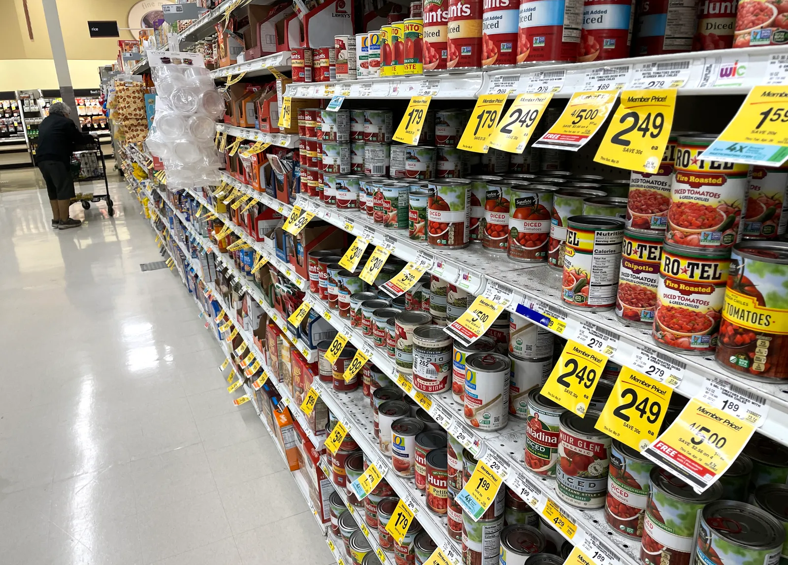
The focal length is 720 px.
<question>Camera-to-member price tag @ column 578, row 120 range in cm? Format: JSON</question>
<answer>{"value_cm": 73}</answer>
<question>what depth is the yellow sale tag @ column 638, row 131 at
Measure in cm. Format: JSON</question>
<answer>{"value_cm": 68}</answer>
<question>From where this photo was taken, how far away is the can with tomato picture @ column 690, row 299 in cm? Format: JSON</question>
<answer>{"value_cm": 69}</answer>
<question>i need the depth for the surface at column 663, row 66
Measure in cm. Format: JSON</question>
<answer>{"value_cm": 67}</answer>
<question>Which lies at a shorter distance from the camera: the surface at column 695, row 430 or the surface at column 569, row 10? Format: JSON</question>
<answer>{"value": "surface at column 695, row 430"}</answer>
